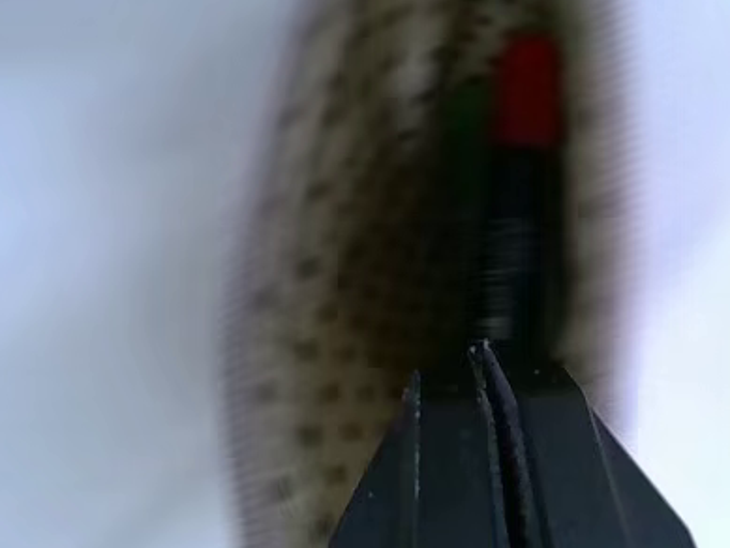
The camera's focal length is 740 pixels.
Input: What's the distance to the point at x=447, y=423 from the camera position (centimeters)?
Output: 7.2
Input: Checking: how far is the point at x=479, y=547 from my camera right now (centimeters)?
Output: 6.0
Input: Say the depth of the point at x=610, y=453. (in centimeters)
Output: 6.9
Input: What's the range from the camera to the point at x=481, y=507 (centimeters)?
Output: 6.3
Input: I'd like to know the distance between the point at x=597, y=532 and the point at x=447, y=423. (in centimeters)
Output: 1.8
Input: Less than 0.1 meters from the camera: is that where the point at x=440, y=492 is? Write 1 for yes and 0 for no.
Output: 1
